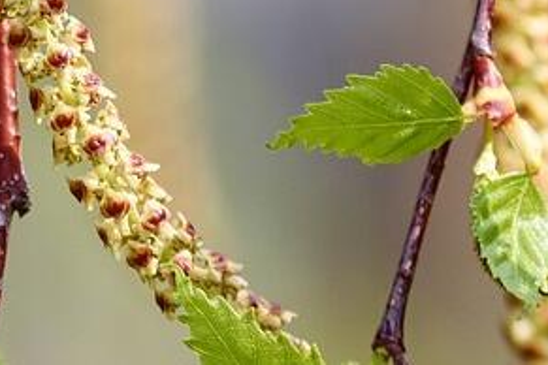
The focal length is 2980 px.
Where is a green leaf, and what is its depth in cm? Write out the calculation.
Position in the image: (379, 117)
Endpoints: (274, 138), (458, 104)
Span in the image = √((458 - 274)² + (138 - 104)²) = 187 px
True span ≈ 2.0 cm
Depth = focal length × true span / span in the image = 2980 × 2.0 / 187 = 31.9 cm
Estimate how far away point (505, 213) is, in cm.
31.3
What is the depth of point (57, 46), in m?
0.294
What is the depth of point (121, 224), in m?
0.296
